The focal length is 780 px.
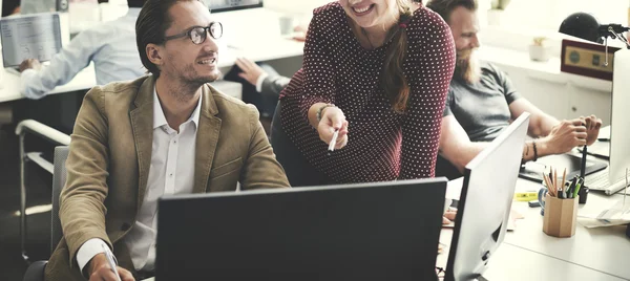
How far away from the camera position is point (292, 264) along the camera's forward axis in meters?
1.19

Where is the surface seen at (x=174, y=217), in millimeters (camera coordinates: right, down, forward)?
(-195, 107, 1080)

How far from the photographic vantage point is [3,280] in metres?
3.16

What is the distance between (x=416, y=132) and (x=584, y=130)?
0.77 meters

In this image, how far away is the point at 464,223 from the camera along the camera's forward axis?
141cm

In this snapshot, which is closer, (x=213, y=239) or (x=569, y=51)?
(x=213, y=239)

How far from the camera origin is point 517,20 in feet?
15.0

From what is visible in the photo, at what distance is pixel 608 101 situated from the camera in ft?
12.4

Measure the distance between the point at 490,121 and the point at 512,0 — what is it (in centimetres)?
189

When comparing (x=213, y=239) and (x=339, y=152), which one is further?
(x=339, y=152)

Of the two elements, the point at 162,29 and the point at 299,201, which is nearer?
the point at 299,201

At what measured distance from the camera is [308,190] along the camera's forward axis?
3.79 ft

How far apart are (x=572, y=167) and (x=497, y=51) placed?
191cm

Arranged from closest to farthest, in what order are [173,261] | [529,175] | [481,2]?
[173,261], [529,175], [481,2]

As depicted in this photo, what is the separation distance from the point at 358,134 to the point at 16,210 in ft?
7.87

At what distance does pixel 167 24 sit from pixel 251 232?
35.1 inches

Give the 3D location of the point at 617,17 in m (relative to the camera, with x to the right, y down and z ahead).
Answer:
(1.59, -0.65, 4.07)

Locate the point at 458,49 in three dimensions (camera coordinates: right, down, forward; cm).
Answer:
(50, -32, 271)

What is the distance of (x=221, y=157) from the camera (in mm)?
1899

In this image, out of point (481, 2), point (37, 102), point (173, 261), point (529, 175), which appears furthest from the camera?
point (481, 2)

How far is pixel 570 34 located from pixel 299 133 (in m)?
0.85

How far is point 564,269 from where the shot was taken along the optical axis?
187cm

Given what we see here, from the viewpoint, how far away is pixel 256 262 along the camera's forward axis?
117cm
